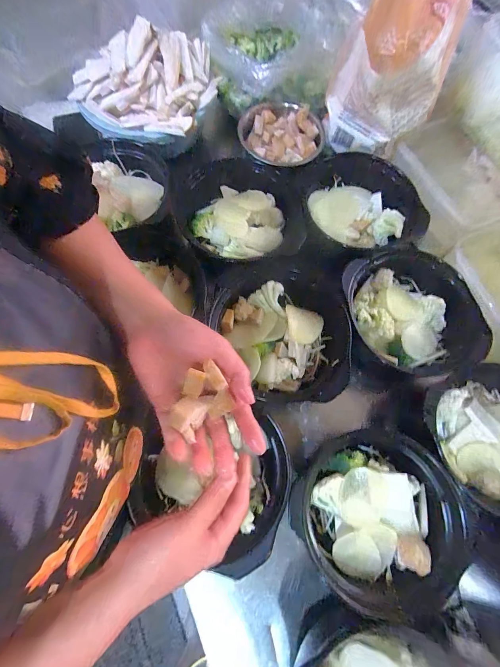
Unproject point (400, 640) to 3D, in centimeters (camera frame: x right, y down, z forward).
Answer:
(15.9, 32.4, 32.2)

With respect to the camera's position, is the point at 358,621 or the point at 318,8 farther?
the point at 318,8

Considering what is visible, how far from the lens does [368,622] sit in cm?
33.6

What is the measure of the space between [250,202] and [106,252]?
0.270 metres

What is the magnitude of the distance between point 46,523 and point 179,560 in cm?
10.4

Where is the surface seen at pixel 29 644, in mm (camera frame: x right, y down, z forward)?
(-147, 207, 203)

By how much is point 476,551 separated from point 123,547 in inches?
15.23

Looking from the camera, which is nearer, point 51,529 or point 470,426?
point 51,529

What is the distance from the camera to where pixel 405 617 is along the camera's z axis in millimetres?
331

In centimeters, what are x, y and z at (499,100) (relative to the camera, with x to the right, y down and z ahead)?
(37.2, -34.7, 45.4)

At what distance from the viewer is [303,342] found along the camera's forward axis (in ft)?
1.329

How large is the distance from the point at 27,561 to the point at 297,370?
1.009 ft

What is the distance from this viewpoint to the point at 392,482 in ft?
1.142

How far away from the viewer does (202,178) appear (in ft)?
1.594

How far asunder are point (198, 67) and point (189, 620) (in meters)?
1.414

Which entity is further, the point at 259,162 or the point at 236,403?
the point at 259,162

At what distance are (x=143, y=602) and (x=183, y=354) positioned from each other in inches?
6.86

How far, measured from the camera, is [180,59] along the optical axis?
0.479 metres

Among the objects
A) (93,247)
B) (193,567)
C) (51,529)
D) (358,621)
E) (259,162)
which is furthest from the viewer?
(259,162)

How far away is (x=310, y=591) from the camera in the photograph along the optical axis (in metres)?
0.361

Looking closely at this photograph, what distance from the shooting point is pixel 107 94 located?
0.479m

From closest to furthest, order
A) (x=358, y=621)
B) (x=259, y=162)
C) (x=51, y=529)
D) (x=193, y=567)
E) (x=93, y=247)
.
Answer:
1. (x=51, y=529)
2. (x=193, y=567)
3. (x=93, y=247)
4. (x=358, y=621)
5. (x=259, y=162)

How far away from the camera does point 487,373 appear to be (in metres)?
0.401
